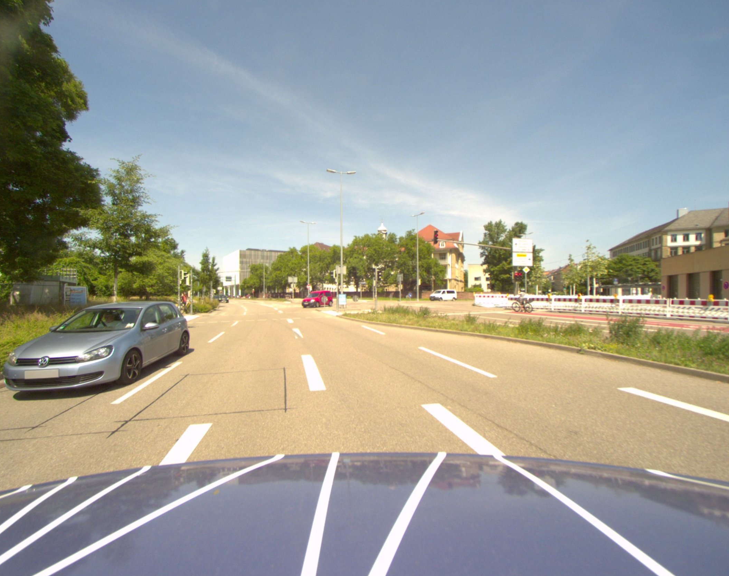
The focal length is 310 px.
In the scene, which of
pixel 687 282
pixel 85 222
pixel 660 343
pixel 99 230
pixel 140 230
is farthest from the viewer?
pixel 687 282

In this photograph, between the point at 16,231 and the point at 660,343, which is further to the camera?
the point at 16,231

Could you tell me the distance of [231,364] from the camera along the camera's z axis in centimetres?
735

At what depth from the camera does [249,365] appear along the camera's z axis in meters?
7.22

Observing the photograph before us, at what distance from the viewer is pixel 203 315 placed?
24128 mm

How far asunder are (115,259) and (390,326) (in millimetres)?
11224

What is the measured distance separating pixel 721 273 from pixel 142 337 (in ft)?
117

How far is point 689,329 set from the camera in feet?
43.9

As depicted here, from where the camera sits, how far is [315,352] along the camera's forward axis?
345 inches

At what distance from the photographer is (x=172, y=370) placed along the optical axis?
264 inches

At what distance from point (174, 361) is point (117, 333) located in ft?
5.37

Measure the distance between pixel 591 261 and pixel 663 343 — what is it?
2499cm

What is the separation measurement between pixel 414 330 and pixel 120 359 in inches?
380

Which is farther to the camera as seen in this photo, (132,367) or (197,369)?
(197,369)

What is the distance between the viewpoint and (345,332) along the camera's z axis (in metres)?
12.8

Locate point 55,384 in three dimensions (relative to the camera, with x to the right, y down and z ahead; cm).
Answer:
(-471, 146, 433)

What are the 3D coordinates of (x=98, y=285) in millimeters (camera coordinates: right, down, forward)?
(-39333, -388, 42775)

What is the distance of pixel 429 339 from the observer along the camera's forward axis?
10.6 meters

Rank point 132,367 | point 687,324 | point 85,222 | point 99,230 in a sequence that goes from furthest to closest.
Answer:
point 687,324, point 85,222, point 99,230, point 132,367

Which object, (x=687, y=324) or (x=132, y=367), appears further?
(x=687, y=324)

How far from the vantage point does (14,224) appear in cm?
1271

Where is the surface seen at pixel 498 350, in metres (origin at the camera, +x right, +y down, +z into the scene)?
(3.44, 1.64, 8.57)

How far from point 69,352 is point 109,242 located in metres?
7.41
